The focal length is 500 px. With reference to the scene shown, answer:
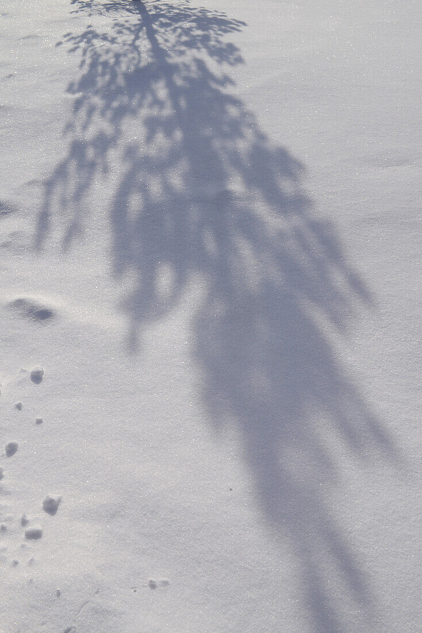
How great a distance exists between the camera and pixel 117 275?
191cm

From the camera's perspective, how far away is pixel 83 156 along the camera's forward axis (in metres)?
2.65

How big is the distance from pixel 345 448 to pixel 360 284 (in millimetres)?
704

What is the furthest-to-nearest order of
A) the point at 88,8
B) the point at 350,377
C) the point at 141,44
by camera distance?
the point at 88,8, the point at 141,44, the point at 350,377

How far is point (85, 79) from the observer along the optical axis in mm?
3514

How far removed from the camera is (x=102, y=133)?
2.85m

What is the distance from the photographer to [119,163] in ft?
8.47

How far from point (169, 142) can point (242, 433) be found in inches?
74.9

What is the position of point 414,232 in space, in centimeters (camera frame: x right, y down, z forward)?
(84, -35, 204)

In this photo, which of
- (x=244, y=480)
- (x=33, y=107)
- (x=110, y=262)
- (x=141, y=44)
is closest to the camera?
(x=244, y=480)

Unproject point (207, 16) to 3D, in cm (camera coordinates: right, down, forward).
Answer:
(-3, -288, 477)

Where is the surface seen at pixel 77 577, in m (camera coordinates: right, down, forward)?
(-0.29, 0.57, 1.09)

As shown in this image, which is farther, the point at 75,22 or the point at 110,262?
the point at 75,22

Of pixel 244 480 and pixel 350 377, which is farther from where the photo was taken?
pixel 350 377

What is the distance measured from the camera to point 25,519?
3.89 ft

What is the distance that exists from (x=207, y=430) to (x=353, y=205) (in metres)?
1.33

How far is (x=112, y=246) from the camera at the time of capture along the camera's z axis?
2049 mm

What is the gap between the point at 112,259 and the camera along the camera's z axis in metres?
1.99

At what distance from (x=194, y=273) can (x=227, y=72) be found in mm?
2299

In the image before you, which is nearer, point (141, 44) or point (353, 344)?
point (353, 344)

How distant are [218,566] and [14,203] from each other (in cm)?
185

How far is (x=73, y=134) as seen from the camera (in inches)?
112

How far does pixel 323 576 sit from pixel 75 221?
1703 millimetres
